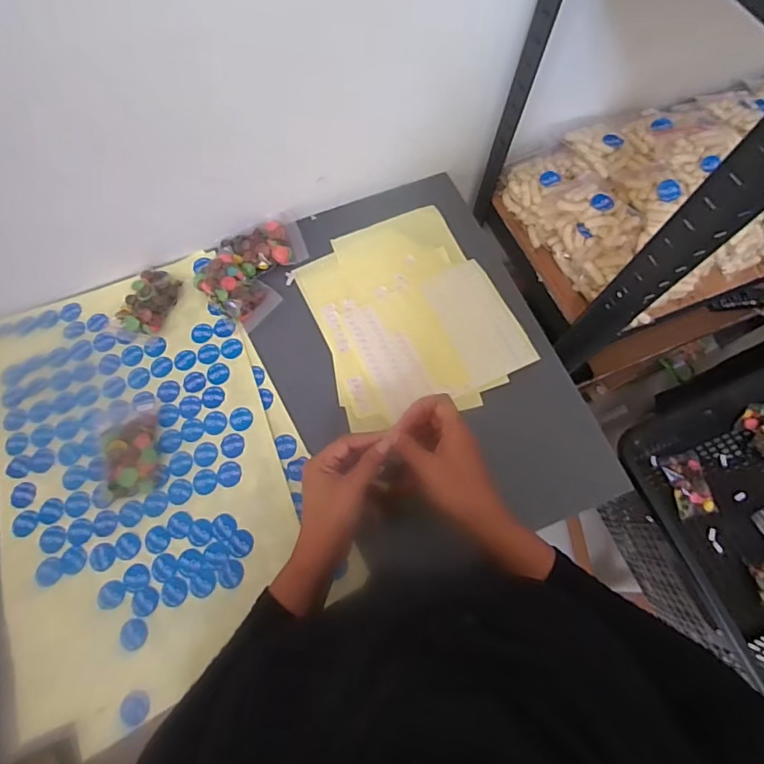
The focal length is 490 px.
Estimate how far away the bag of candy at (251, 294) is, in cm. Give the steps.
Edge pixels: (194, 264), (275, 309)
Physical size ≈ 12.6 cm
Size in the image = √((275 - 194)² + (309 - 264)²) = 93 px
Depth = focal length · physical size / size in the image = 490 · 12.6 / 93 = 66.4 cm
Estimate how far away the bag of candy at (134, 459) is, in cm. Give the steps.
Edge pixels: (135, 409), (140, 498)
Physical size ≈ 10.7 cm
Size in the image = √((140 - 135)² + (498 - 409)²) = 89 px
Depth = focal length · physical size / size in the image = 490 · 10.7 / 89 = 58.9 cm
